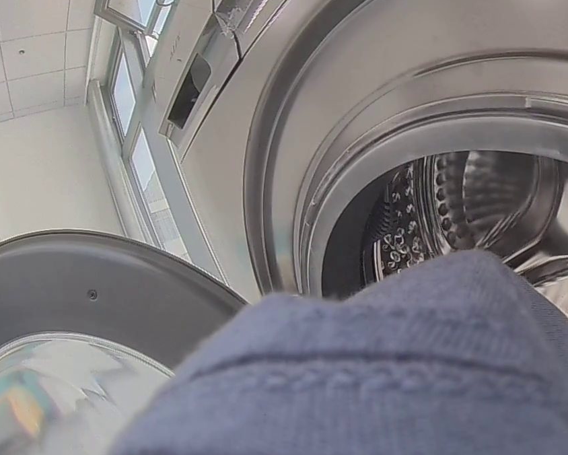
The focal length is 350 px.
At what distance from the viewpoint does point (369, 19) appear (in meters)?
0.145

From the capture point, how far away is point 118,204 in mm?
3473

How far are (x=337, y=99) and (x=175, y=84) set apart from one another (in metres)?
0.197

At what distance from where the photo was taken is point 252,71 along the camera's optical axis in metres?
0.226

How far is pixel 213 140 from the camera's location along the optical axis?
1.017ft

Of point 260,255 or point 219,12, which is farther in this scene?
point 260,255

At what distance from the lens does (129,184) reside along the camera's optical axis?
3.466 metres

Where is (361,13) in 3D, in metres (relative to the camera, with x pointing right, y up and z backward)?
(0.030, 0.101, -0.147)

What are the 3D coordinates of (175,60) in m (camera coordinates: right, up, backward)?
(-0.108, 0.148, -0.317)

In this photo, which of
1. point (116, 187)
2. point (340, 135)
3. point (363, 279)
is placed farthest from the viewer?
point (116, 187)

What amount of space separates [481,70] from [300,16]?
0.105 metres

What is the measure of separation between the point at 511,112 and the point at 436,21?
0.051m

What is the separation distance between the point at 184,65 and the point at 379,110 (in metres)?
0.202

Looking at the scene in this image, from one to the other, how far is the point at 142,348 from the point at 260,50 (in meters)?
0.247

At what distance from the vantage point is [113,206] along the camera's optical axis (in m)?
3.466

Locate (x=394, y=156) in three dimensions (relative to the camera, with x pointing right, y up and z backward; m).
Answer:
(0.051, 0.034, -0.159)

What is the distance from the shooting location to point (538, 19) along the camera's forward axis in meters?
0.086

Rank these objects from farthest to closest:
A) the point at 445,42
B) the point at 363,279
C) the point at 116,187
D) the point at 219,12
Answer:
the point at 116,187, the point at 363,279, the point at 219,12, the point at 445,42

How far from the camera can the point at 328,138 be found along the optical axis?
0.201 meters

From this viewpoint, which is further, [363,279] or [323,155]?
[363,279]

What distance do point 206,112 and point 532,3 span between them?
0.263 m

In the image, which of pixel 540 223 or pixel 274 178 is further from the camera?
pixel 540 223

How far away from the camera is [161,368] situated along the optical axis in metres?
0.299
